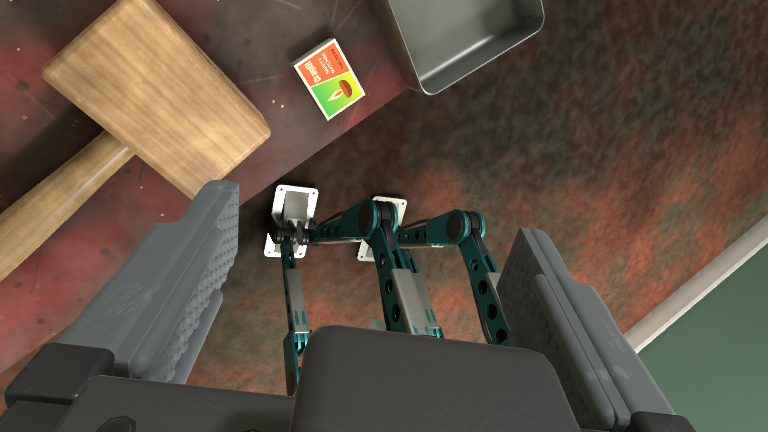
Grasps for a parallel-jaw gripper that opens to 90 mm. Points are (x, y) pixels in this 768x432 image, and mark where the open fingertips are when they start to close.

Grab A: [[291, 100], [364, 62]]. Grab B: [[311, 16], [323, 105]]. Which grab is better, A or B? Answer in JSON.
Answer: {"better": "A", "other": "finger_hits_object"}

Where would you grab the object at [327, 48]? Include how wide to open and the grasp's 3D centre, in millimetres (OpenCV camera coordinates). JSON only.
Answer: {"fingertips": [[296, 99], [357, 58]], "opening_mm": 62, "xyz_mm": [-47, -113, 370]}

